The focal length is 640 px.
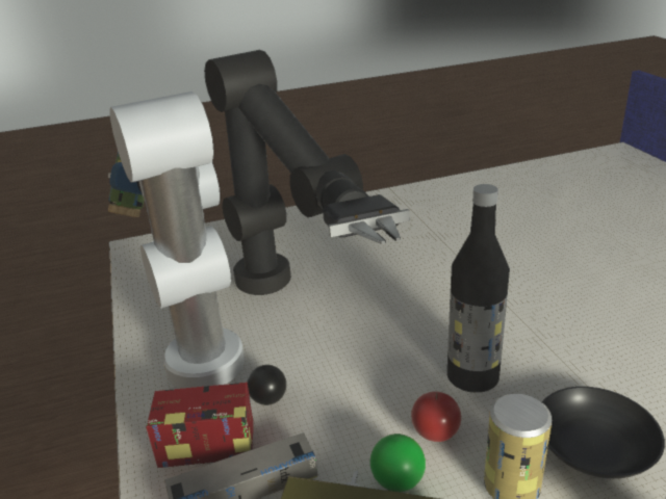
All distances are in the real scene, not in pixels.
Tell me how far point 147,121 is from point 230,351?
0.382 metres

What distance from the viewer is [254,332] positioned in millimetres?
1062

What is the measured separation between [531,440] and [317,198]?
0.447m

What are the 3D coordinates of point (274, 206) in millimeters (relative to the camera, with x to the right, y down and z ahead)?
(-101, -74, 1100)

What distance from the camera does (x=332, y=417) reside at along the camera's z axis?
0.883m

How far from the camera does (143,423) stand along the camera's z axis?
2.933ft

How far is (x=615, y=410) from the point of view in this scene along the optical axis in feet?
2.749

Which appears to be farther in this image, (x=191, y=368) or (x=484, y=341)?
(x=191, y=368)

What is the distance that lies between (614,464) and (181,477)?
526mm

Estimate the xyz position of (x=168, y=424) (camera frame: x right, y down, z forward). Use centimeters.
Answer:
(-20.3, 21.6, 78.7)

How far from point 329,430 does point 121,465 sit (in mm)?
275

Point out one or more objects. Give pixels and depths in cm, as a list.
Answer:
- box (200, 424): 79.1 cm
- bottle (478, 300): 83.0 cm
- ball (398, 463): 73.5 cm

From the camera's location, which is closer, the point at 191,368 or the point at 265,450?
the point at 265,450

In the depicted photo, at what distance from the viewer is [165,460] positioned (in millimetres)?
816

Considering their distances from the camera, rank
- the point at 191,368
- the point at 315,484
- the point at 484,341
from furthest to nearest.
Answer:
the point at 191,368
the point at 484,341
the point at 315,484

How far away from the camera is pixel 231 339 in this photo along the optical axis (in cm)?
99.1

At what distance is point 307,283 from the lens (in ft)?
3.876

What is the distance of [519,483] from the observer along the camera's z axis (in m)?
0.717
